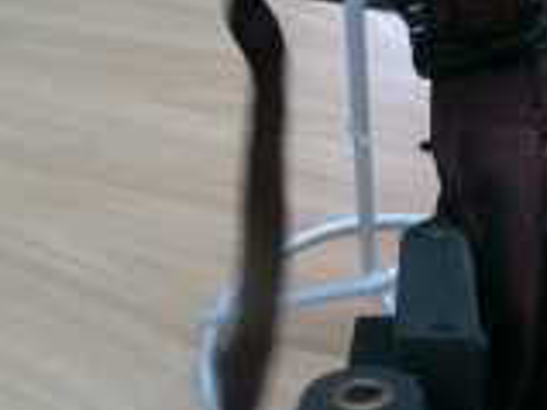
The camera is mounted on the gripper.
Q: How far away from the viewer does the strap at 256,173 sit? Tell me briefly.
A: The estimated depth of the strap at 256,173 from the camera is 36.0 cm.
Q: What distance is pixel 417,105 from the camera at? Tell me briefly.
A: The distance between the lens and pixel 417,105 is 39.8 cm.
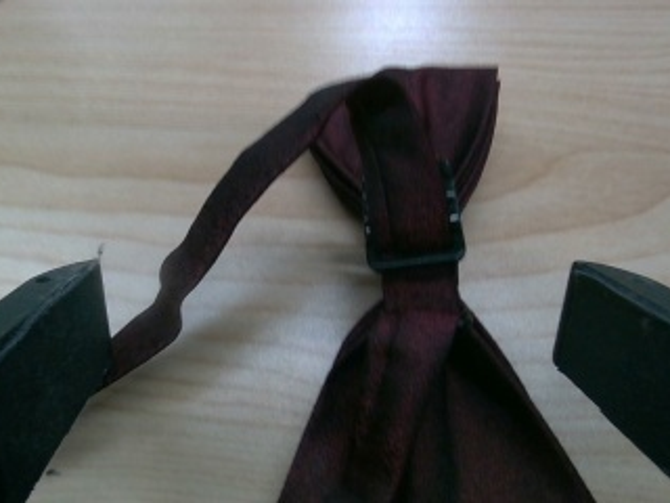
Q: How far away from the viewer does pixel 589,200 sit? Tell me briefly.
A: The estimated depth of pixel 589,200 from the camera is 13.5 cm.
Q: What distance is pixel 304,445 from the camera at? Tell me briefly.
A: The distance between the lens and pixel 304,445 is 8.7 cm.
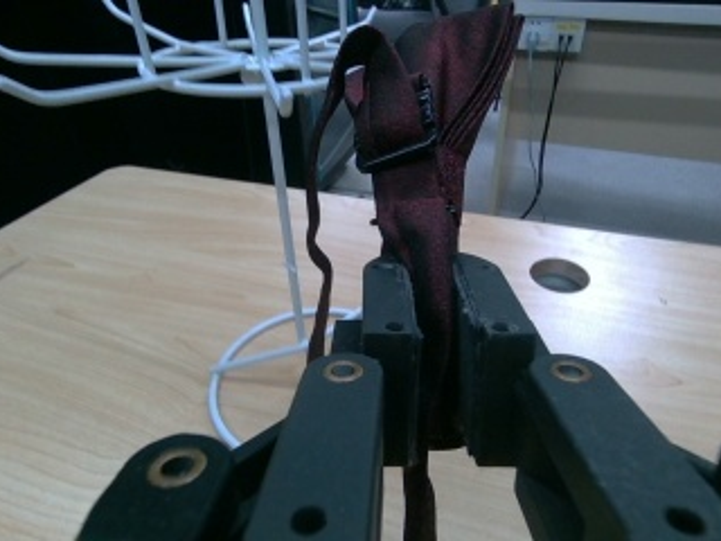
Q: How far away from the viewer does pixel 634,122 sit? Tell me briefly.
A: The estimated depth of pixel 634,122 from the camera is 135.4 cm.
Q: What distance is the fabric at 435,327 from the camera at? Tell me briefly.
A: The distance between the lens and the fabric at 435,327 is 9.3 cm.
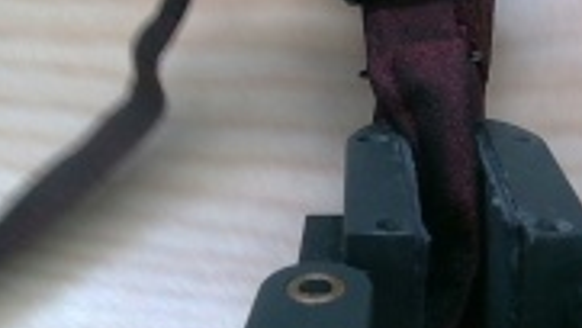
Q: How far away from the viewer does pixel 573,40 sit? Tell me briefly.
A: The estimated depth of pixel 573,40 from the camera is 14.2 cm.
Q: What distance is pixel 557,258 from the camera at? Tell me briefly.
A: The distance between the lens and pixel 557,258 is 7.3 cm.
